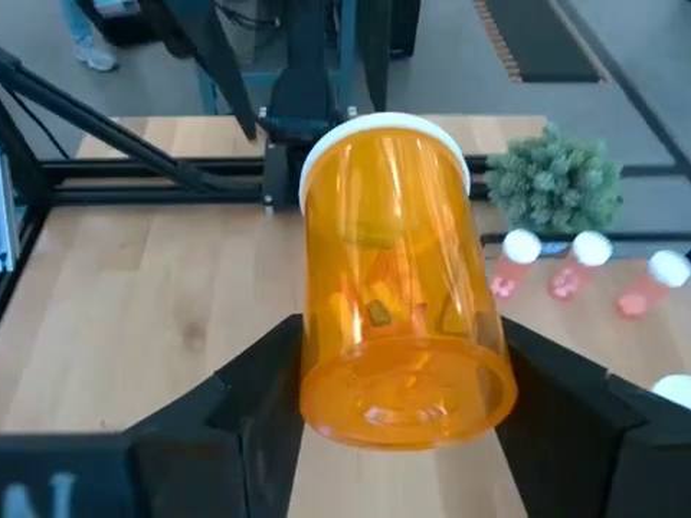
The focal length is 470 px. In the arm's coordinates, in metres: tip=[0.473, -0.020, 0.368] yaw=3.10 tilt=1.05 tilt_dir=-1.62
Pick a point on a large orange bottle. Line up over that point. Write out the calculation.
Large orange bottle: at (399, 294)
Spot straight below the gripper: (391, 334)
Offset right in the image ~ -0.002 m
Offset up in the image ~ -0.006 m (as if seen from straight overhead; perspective puts the point's pixel above the landing spot)
Image right, in the arm's axes = (cos(yaw), sin(yaw)) = (cos(3.10), sin(3.10)) = (-0.999, 0.042)
Image up, in the arm's axes = (-sin(yaw), cos(yaw)) = (-0.042, -0.999)
Move = offset right * image right + offset up * image up = -0.002 * (-0.999, 0.042) + (-0.006) * (-0.042, -0.999) = (0.002, 0.006) m
Goal = tip + move = (0.473, -0.020) + (0.002, 0.006) = (0.475, -0.014) m
Distance to move = sqrt(0.002**2 + 0.006**2) = 0.006 m
Lined up before the move (within 0.02 m)? 0.006 < 0.02, so yes
